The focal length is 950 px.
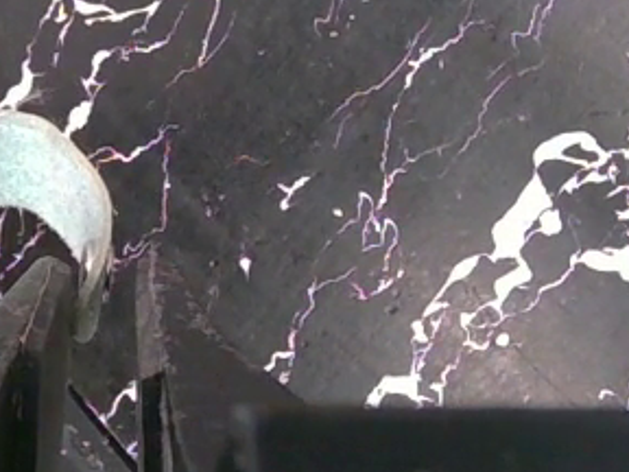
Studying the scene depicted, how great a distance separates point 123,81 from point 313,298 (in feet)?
0.390

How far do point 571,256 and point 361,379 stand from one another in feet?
0.283

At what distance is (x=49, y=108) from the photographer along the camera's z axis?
1.311ft

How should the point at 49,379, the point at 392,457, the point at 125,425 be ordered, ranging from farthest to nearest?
the point at 125,425 → the point at 49,379 → the point at 392,457

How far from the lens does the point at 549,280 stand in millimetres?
337

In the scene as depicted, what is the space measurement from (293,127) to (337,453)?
1.088 feet

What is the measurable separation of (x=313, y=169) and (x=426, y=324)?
0.227 ft

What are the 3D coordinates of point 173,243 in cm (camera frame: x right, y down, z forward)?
(-5.8, 0.3, 38.4)

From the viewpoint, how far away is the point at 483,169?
13.41 inches

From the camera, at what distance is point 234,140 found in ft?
1.218

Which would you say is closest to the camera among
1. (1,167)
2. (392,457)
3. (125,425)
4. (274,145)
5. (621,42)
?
(392,457)

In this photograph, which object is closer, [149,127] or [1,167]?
[1,167]

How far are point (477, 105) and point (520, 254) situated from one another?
0.053 m

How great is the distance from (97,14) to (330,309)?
156 mm

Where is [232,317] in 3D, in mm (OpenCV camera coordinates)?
(-33, 32, 377)

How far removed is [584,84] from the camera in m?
0.328

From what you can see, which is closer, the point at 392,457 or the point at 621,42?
the point at 392,457

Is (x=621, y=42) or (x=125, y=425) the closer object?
(x=621, y=42)

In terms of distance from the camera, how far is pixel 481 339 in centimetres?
34.6

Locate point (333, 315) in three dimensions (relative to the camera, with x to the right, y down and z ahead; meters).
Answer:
(0.005, 0.029, 0.363)

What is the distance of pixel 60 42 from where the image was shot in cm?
39.5

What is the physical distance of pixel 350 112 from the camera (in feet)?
1.163

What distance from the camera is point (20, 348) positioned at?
98 millimetres
